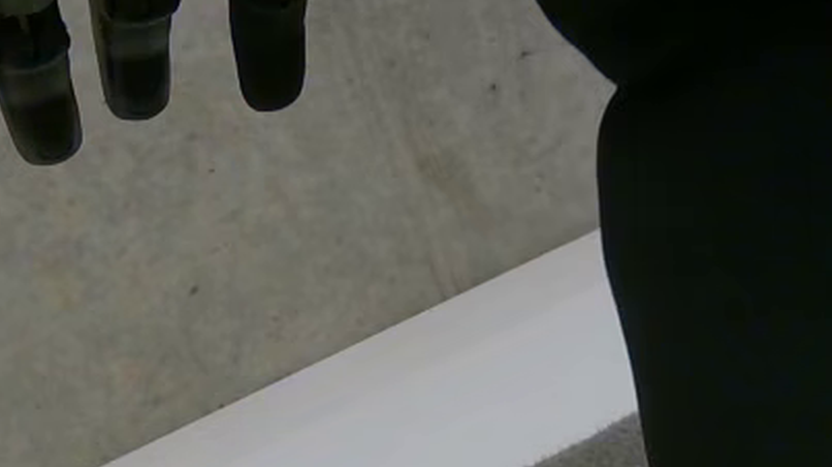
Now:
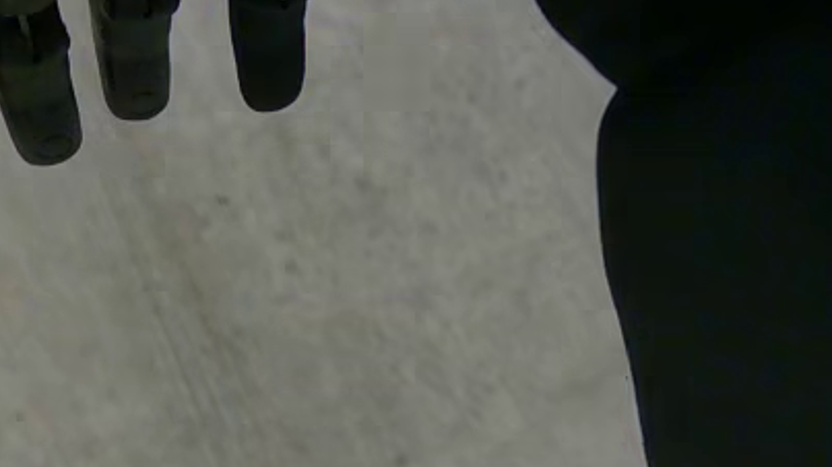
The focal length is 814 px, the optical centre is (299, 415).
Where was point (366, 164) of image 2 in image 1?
out of view
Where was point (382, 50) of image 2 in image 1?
out of view
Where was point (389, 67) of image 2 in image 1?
out of view
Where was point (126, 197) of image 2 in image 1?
out of view
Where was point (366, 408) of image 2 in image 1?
out of view
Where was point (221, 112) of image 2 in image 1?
out of view
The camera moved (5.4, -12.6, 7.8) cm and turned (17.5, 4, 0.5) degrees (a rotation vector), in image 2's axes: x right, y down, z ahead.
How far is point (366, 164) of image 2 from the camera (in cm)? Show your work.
Same point in image 1: out of view, so can't triangulate
Depth by eye ≈ 71.2 cm
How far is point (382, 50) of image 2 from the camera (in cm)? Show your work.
Same point in image 1: out of view, so can't triangulate
Depth by eye ≈ 72.7 cm
